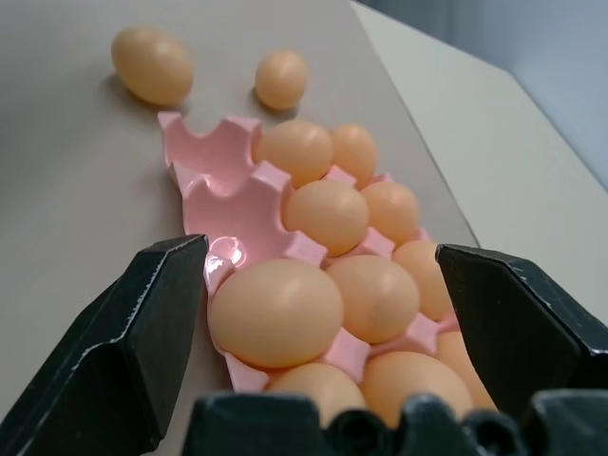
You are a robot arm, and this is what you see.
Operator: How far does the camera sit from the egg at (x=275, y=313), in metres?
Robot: Approximately 0.127 metres.
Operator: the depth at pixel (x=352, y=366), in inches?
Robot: Looks like 5.6 inches.
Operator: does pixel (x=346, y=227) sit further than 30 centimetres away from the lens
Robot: No.
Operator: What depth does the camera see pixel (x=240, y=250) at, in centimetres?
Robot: The depth is 18.2 centimetres.
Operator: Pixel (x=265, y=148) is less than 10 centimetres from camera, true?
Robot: No.
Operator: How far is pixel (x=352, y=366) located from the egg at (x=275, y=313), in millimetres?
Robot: Around 40 millimetres, point to point.
